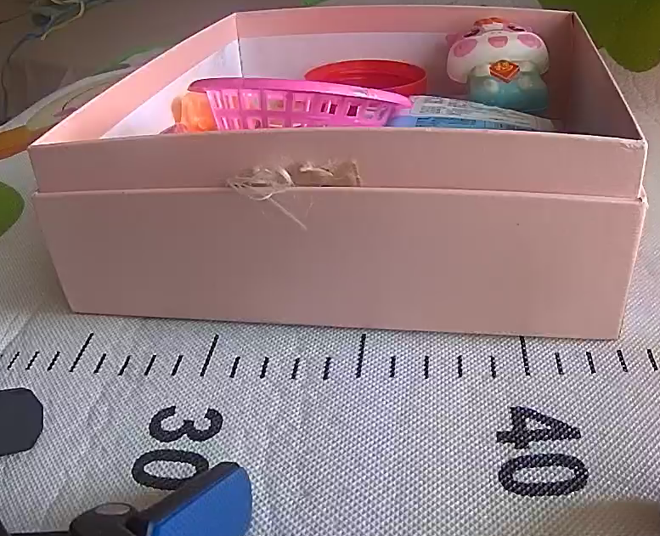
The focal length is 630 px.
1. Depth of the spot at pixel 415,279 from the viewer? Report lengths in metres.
0.187
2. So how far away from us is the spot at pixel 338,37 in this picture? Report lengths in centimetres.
34.2
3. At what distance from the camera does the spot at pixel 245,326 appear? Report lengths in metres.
0.214
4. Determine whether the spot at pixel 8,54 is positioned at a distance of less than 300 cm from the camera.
Yes.
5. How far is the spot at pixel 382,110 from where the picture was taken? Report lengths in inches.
8.2
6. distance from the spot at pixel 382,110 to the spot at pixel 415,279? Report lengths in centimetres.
6.1
